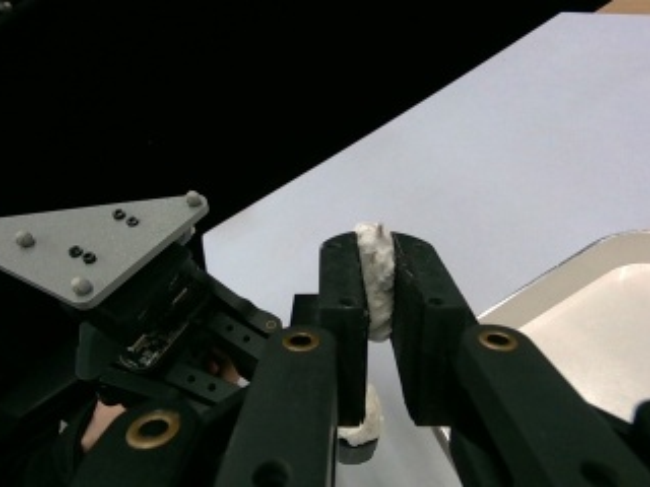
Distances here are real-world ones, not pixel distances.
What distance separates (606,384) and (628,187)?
5.65 inches

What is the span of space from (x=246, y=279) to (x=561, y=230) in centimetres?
26.9

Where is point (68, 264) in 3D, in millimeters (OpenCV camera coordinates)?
(-90, 7, 156)

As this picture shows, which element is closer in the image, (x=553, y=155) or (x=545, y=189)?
(x=545, y=189)

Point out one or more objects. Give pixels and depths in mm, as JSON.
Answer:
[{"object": "tray", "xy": [636, 305], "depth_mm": 213}]

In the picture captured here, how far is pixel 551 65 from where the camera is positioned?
0.43 meters

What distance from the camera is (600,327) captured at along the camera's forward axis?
214 millimetres

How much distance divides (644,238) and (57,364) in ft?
1.77

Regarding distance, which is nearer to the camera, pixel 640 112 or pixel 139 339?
pixel 139 339

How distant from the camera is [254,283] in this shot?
40.8cm

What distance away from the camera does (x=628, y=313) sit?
212 millimetres

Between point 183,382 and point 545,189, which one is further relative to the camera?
point 545,189

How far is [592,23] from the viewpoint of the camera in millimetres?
458

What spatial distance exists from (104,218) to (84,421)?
150 millimetres

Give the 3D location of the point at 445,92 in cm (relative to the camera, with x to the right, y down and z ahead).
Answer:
(14.1, -17.6, 50.9)

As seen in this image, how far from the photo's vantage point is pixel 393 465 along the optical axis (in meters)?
0.22

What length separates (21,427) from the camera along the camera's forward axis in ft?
1.43

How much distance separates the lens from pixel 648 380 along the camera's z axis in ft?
0.61
